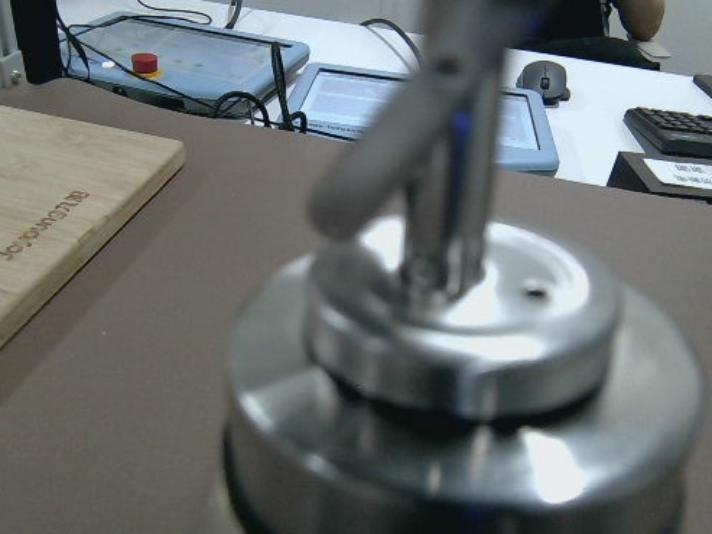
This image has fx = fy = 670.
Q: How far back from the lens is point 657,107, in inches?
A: about 37.2 in
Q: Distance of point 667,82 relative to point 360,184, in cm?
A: about 107.6 cm
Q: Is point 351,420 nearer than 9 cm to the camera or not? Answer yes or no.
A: no
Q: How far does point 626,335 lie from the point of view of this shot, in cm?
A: about 15.9 cm
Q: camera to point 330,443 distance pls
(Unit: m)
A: about 0.131 m
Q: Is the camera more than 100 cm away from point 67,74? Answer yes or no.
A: no
